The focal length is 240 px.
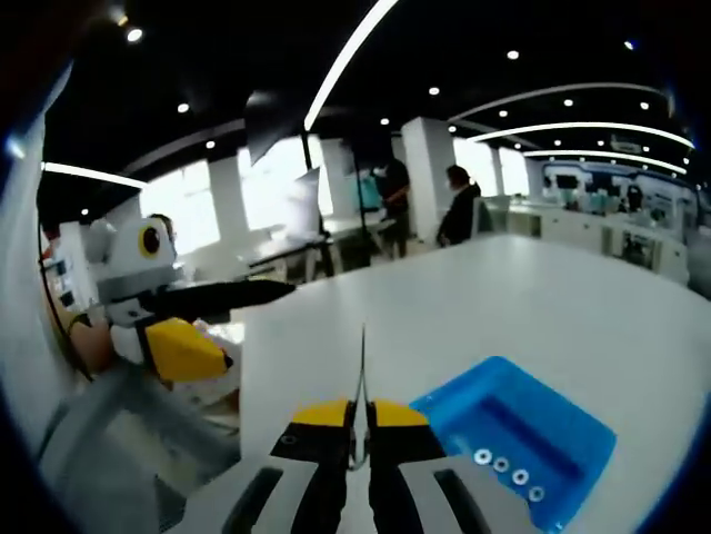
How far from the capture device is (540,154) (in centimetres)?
388.9

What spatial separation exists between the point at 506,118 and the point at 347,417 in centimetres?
499.7

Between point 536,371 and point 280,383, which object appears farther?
point 280,383

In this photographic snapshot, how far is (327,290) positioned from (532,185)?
6153 millimetres

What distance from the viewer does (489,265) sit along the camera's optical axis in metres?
0.631

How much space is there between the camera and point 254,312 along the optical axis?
561mm

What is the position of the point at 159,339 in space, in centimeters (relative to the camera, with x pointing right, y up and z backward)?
(-8.8, -2.4, -7.5)

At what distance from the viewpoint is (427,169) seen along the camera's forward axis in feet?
10.892

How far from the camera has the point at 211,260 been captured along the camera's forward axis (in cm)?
342.4

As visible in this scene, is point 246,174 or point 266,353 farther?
point 246,174

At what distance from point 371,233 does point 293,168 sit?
89.56 inches

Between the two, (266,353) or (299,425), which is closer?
(299,425)

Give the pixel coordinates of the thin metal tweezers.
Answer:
(362, 361)

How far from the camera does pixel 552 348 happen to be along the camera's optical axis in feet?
0.823

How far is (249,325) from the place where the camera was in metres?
0.490

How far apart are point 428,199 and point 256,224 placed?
2856mm

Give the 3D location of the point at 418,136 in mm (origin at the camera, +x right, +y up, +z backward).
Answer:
(978, 2426, -3199)

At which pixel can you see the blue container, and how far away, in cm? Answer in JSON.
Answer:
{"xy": [523, 437], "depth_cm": 14.8}

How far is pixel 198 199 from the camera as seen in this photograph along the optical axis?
9.907 feet
